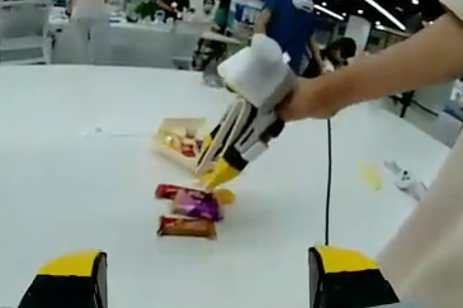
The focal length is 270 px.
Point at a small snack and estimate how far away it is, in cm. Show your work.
Position in the image: (171, 226)
Endpoints: (160, 225), (215, 229)
Span in the image = √((215 − 160)² + (229 − 225)²) = 55 px
Actual span ≈ 8.0 cm
Distance = focal length × actual span ÷ span in the image = 270 × 8.0 ÷ 55 = 39.3 cm
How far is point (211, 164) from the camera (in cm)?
40.5
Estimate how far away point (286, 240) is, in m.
0.392
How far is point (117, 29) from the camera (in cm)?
243.6
